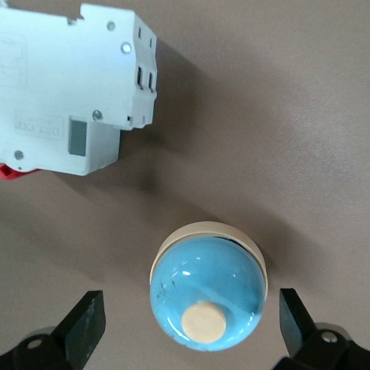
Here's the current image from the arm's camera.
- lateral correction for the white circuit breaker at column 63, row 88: Left
